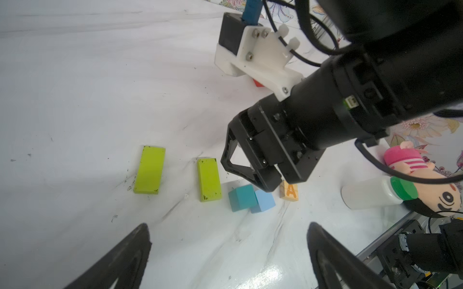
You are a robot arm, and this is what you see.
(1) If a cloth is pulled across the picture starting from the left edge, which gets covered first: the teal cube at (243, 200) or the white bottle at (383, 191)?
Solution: The teal cube
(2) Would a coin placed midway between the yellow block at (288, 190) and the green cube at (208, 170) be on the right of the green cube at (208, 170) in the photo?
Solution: Yes
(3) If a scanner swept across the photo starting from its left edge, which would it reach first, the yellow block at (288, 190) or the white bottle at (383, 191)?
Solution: The yellow block
